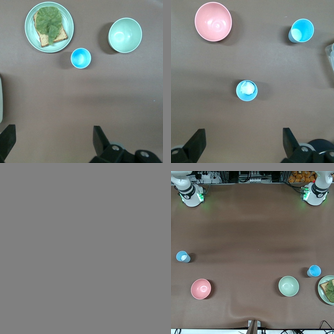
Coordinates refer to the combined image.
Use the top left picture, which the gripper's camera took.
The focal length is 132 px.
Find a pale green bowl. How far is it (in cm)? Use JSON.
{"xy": [125, 35], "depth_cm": 55.6}
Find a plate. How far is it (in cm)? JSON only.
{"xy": [29, 27], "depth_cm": 53.8}
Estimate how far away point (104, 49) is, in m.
0.577
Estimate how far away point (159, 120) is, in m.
0.635
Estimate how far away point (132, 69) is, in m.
0.594
